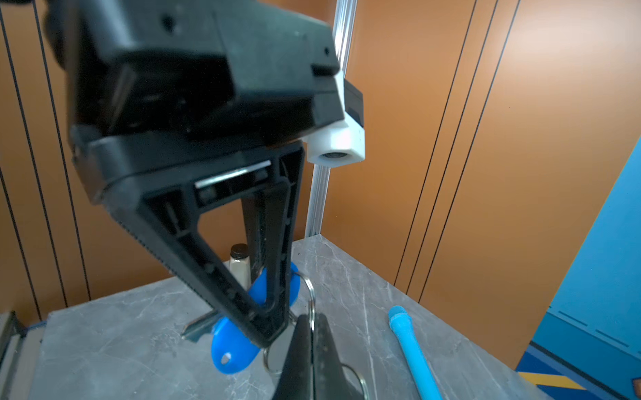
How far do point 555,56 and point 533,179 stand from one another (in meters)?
0.197

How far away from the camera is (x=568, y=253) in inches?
16.53

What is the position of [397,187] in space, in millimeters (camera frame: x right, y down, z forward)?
(209, -33, 638)

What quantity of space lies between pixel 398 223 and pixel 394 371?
12.83 inches

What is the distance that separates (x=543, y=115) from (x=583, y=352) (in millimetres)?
393

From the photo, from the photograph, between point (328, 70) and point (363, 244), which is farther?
point (363, 244)

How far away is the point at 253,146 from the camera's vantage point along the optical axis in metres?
0.080

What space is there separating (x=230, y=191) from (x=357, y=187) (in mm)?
675

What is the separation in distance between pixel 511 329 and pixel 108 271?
2.829 feet

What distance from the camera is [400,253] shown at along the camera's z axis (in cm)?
65.1

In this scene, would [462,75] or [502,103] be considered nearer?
[502,103]

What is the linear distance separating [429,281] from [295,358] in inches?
24.46

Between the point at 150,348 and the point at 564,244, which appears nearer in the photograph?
the point at 150,348

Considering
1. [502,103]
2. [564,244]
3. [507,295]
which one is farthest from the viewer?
[507,295]

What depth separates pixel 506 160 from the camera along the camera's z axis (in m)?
0.466

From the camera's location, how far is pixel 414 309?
0.603 metres

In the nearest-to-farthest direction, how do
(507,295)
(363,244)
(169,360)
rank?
(169,360) → (507,295) → (363,244)

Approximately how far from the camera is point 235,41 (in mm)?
51

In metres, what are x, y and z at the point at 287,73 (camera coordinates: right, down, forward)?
(-0.009, -0.032, 0.061)

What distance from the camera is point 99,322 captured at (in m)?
0.418

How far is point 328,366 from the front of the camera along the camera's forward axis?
0.221 feet

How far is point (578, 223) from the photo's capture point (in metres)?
0.407

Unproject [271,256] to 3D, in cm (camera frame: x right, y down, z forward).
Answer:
(-2.2, 2.4, 10.2)
